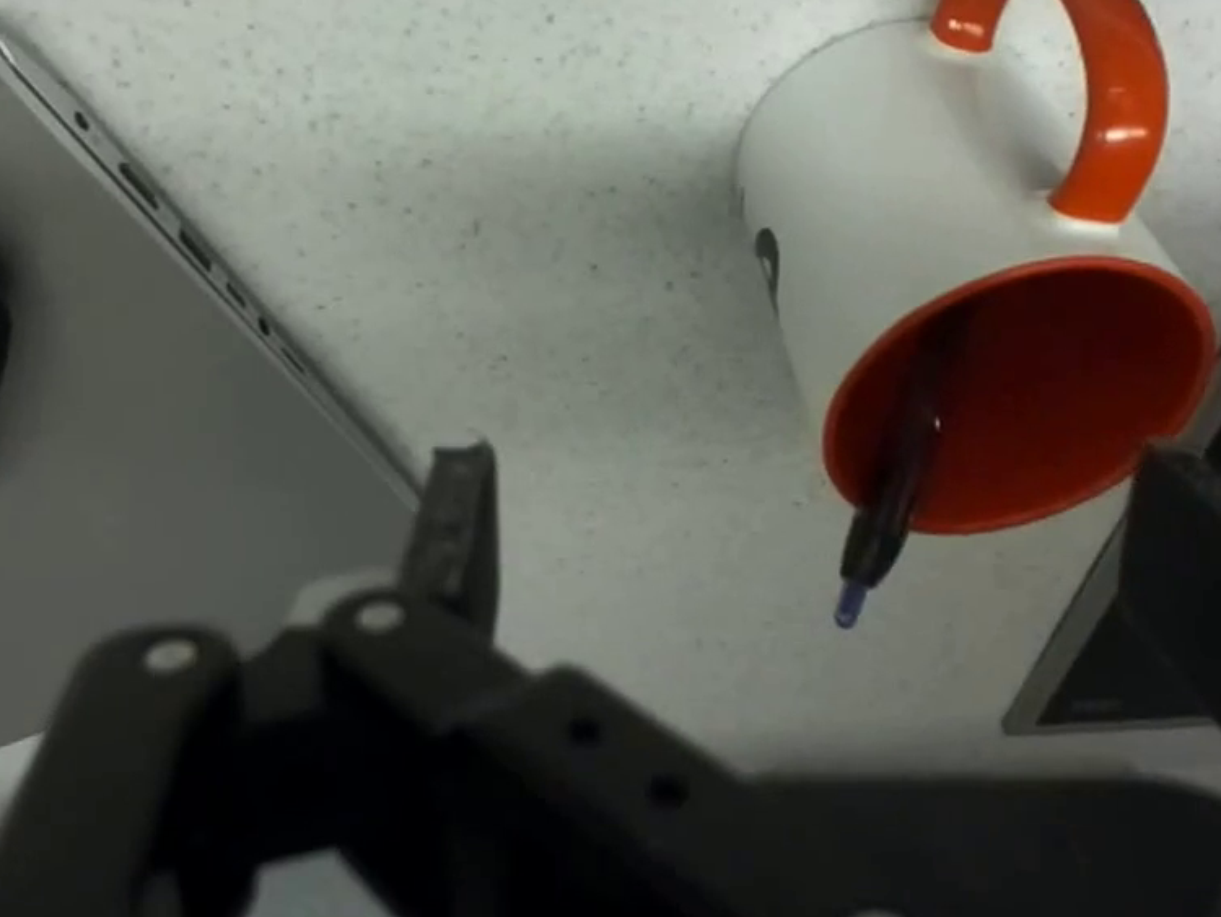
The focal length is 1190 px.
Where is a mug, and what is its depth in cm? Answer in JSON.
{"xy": [915, 214], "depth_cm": 24.7}
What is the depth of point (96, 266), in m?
0.30
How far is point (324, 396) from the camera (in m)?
0.35
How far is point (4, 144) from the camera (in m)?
0.27
